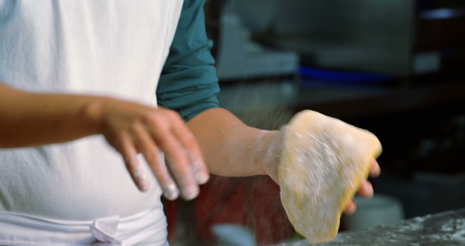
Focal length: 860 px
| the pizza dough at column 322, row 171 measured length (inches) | 7.1 |
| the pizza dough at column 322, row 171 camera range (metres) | 1.247 |
